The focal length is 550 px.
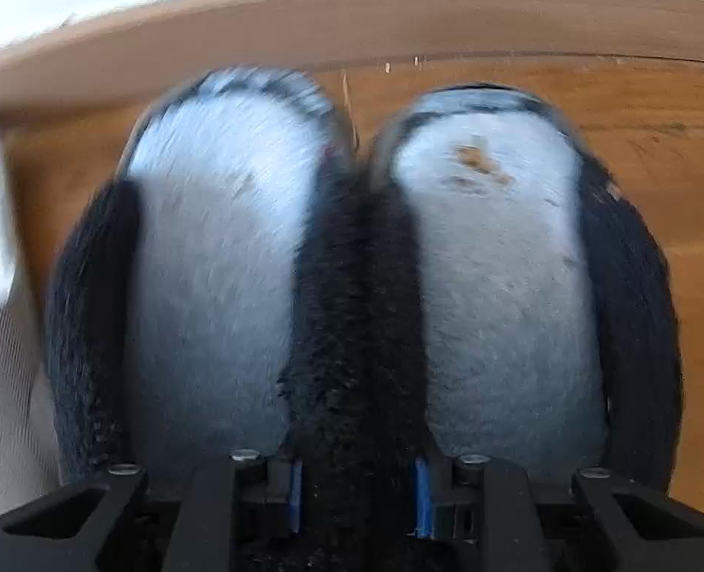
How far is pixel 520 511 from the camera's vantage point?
0.079m

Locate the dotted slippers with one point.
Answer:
(357,294)

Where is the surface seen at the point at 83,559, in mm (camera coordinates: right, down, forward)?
(-37, 37, 62)

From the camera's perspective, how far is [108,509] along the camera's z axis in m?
0.077

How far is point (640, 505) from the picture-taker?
0.079 metres

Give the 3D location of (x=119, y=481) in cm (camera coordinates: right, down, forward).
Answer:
(-4.1, 3.3, 8.6)

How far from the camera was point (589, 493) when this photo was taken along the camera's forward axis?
0.083 metres

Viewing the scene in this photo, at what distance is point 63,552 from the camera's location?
2.49 inches

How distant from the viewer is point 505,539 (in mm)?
71

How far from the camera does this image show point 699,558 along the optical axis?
0.059 m

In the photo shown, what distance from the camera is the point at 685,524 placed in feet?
0.229
